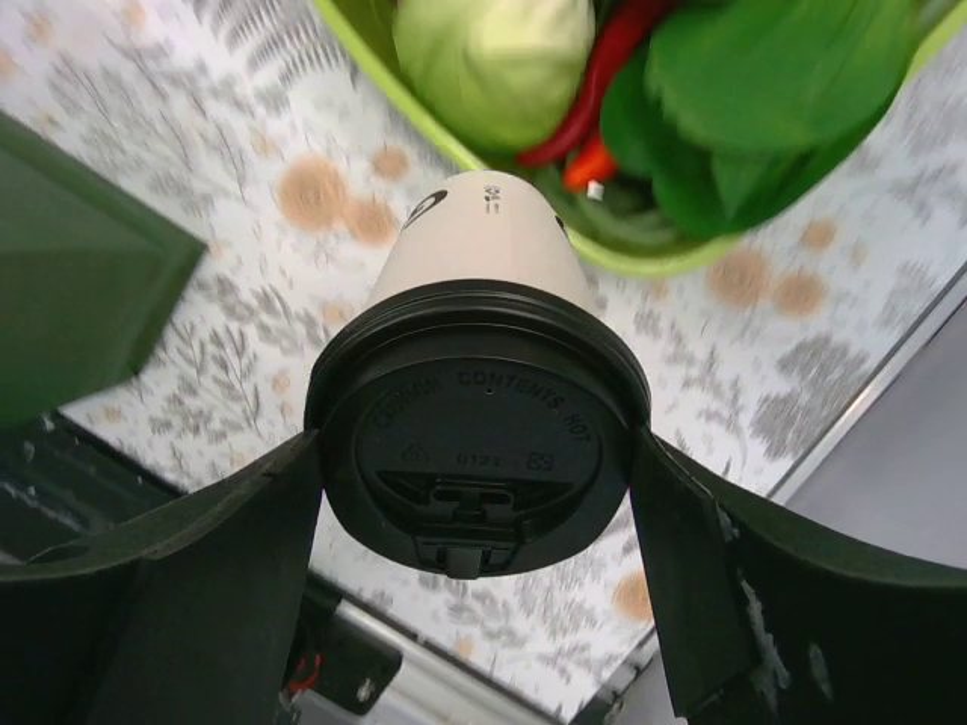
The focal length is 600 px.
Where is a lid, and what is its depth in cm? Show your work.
Position in the image: (478, 408)
Endpoints: (310, 387), (631, 467)
Size in the image = √((631 - 310)² + (467 - 387)²) = 331 px
Actual size ≈ 7.8 cm
Depth = focal length · actual size / size in the image = 600 · 7.8 / 331 = 14.1 cm
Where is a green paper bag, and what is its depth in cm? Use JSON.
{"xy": [95, 268], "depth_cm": 30.1}
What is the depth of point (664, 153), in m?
0.286
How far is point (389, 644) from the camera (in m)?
0.459
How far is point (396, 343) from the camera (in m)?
0.127
